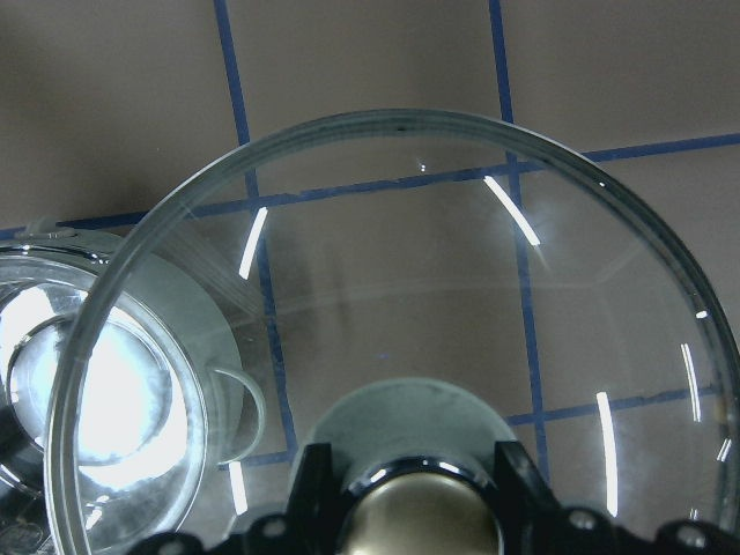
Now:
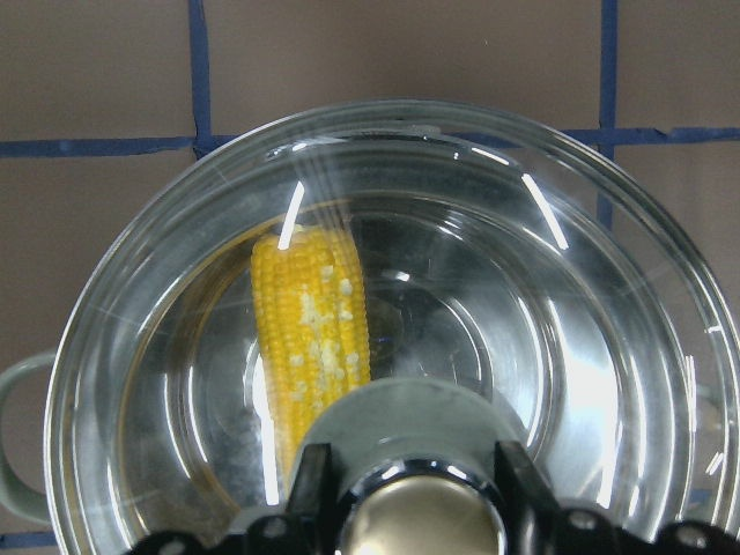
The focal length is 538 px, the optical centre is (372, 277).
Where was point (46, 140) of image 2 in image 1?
out of view
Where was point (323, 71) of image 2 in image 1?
[52, 182]
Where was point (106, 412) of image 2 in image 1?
out of view
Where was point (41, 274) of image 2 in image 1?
out of view
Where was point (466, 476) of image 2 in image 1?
moved
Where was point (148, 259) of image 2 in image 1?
out of view
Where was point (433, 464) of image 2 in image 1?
moved
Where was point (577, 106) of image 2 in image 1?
[229, 185]
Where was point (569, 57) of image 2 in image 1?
[218, 153]
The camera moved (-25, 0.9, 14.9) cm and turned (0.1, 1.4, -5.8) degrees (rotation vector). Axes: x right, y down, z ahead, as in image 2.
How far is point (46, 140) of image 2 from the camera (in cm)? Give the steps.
Same point in image 1: out of view, so can't triangulate
Depth ≈ 30.5 cm
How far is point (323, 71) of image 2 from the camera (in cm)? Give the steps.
Same point in image 1: (52, 182)
Lens distortion: small
With the camera's turn undone = (52, 182) rotated by (-0.1, -1.4, 5.8) degrees = (46, 149)
Disparity in x = 46 − 323 = -277 px
Pixels from centre = 46 − 372 = -326 px
Depth = (focal length × move right − pixels from centre × move ahead) / disparity = (538 × (-25) − (-326) × 14.9) / (-277) = (-13450 − (-4857.4)) / (-277) = -8592.6 / (-277) = 31.0 cm
